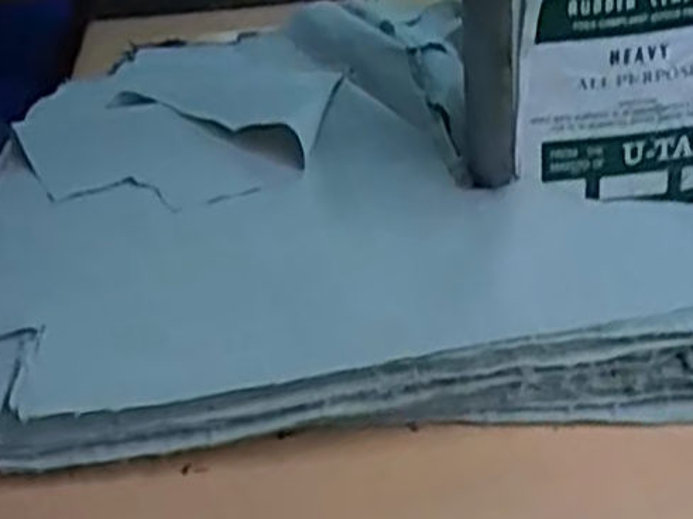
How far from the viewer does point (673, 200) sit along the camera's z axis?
0.534 m

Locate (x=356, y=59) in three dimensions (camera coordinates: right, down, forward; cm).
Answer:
(0.8, -14.8, 72.4)

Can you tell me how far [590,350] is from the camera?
446 mm

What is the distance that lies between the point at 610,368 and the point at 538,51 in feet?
0.546

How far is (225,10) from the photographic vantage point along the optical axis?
105.9cm

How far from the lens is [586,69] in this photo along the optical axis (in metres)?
0.498

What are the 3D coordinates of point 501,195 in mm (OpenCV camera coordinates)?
(86, -36, 533)

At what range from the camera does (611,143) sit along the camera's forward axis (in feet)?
1.704

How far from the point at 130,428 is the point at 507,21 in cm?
26.9

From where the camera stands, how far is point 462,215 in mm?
534

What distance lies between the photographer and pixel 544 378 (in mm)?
449

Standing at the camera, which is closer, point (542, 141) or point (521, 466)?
point (521, 466)

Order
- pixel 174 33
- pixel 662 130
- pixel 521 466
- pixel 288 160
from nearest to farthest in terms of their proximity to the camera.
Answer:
pixel 521 466 → pixel 662 130 → pixel 288 160 → pixel 174 33

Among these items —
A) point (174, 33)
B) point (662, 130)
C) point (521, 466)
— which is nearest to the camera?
point (521, 466)

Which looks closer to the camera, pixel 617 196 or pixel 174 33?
pixel 617 196

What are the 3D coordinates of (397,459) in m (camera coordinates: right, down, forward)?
(0.024, 0.092, 0.447)

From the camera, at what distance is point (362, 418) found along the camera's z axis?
0.455 m

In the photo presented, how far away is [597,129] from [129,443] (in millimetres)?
288

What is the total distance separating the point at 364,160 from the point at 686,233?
0.203 m

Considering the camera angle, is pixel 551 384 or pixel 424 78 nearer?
pixel 551 384

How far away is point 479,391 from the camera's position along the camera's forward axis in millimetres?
450

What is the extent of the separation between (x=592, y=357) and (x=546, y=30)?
0.551ft
